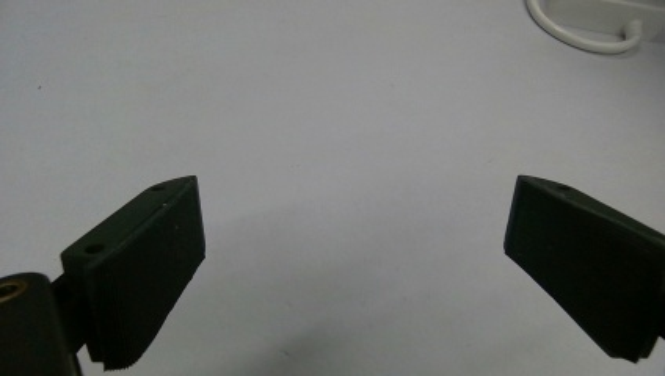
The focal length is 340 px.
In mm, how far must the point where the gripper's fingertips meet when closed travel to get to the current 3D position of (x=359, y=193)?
62

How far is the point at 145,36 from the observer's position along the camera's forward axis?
237 mm

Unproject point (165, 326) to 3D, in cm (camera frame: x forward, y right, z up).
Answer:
(13.2, -6.5, -5.4)

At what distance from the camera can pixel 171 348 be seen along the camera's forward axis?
12.7 centimetres

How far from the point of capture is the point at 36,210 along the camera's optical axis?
15.6 cm

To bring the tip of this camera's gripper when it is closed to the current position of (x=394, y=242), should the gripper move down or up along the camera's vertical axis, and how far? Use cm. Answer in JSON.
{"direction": "down", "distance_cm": 2.3}

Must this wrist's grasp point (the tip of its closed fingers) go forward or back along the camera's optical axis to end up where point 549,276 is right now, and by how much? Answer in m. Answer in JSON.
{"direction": "back", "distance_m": 0.026}

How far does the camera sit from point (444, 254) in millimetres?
158

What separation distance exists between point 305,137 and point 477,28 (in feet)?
0.599

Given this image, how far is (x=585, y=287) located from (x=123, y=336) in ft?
0.322

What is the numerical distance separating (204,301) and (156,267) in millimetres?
71

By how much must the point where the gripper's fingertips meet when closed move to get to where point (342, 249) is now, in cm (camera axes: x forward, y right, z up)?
(4.4, -0.5, -2.6)

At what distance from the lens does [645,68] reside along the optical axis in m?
0.256

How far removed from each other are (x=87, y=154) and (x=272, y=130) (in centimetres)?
9.6

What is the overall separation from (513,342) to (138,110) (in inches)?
8.77

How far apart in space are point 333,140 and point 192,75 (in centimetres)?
10.3

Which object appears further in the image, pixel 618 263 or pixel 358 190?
pixel 358 190

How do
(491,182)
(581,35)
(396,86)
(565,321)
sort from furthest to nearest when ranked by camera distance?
(581,35) → (396,86) → (491,182) → (565,321)

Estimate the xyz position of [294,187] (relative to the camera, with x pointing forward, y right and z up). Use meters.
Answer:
(0.173, -0.020, 0.001)

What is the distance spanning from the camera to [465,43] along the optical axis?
0.258 meters

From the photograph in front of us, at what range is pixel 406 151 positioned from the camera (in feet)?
0.631

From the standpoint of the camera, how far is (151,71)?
216 mm

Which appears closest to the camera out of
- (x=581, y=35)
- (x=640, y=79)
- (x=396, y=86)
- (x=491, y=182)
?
(x=491, y=182)

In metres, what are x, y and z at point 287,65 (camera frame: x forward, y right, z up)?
(0.229, -0.030, 0.083)

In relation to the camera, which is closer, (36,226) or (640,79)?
(36,226)

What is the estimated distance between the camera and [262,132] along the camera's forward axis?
0.193 m
